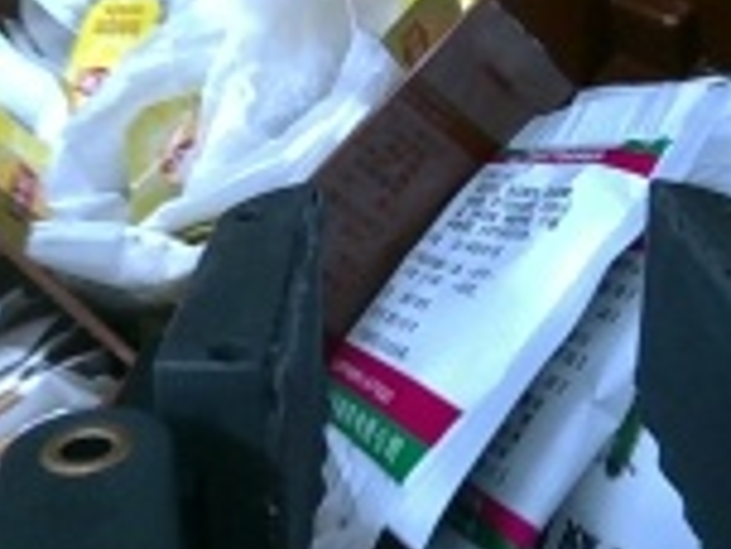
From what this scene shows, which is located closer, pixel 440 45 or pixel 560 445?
pixel 560 445

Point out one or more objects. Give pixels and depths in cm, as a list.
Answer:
- white sachet (473, 315): 17.2 cm

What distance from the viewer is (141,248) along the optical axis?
7.10 inches

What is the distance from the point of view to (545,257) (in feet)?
0.565

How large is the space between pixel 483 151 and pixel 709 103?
0.142 feet

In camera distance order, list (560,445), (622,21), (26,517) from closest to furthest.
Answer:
(26,517) → (560,445) → (622,21)

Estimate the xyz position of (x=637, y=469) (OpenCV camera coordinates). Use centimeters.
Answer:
(3.8, 2.7, 14.9)

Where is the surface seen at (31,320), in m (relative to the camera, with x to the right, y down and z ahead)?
(-0.060, 0.008, 0.191)

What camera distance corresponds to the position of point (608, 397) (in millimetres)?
148

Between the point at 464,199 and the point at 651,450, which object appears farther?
the point at 464,199

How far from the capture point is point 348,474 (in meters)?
0.164

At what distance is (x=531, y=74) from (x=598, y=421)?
7.9cm

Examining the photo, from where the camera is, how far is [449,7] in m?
0.189

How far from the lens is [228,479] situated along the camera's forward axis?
7.4cm

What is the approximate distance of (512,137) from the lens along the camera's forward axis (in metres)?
0.206

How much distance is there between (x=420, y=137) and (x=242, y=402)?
0.118 metres

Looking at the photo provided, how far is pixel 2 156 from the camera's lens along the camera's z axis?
0.210m

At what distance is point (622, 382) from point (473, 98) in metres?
0.065
